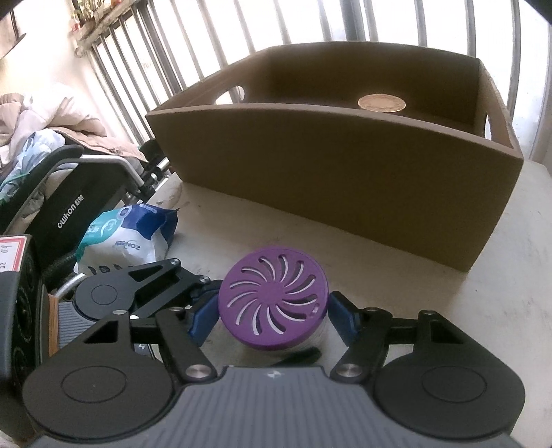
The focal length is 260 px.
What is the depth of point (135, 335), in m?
0.077
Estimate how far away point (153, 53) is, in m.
0.757
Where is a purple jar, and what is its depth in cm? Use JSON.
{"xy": [272, 298], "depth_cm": 11.9}
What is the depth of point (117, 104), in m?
1.134
